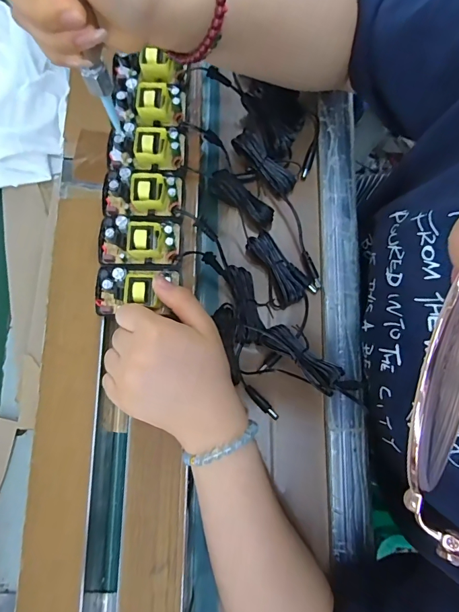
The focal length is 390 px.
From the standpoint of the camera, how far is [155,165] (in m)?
0.336

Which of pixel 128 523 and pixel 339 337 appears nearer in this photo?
pixel 128 523

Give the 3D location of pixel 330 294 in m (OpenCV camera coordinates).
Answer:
(0.097, -0.011, 0.369)

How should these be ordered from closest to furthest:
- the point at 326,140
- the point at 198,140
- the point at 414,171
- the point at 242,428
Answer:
the point at 242,428 < the point at 414,171 < the point at 198,140 < the point at 326,140

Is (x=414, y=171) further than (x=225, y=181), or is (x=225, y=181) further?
(x=225, y=181)

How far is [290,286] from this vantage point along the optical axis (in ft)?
1.189

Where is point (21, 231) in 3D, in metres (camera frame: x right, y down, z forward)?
(-0.202, -0.072, 0.374)

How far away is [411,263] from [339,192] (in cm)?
12.2

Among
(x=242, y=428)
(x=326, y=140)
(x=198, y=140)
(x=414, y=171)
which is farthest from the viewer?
(x=326, y=140)

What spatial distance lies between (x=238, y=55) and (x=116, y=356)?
23.5 centimetres

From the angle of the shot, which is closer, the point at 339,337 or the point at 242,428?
the point at 242,428

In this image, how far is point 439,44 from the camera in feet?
0.823

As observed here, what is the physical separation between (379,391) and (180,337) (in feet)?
0.566

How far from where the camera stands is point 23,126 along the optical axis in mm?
343

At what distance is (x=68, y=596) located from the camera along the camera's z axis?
0.294m

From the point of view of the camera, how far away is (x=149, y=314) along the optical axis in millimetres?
283

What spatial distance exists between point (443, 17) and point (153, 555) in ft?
1.379

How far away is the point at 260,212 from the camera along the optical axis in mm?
376

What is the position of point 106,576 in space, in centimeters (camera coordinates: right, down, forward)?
(-10.8, 23.7, 33.8)

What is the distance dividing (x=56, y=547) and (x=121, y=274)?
0.717 feet

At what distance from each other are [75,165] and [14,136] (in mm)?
60

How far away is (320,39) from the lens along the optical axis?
311 millimetres

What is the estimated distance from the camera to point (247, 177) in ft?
1.295
